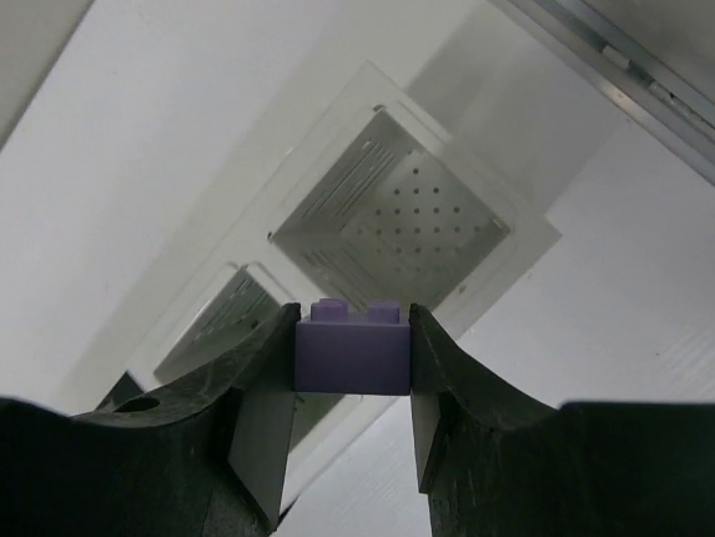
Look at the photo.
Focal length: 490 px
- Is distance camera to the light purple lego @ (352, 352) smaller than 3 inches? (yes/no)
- No
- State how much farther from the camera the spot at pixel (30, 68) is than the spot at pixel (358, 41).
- ~2.0 inches
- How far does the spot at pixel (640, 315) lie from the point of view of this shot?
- ~11.9 inches
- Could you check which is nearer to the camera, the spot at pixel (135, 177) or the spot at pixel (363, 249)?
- The spot at pixel (363, 249)
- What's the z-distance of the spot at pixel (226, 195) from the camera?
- ~14.4 inches
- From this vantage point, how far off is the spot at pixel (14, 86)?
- ~15.0 inches
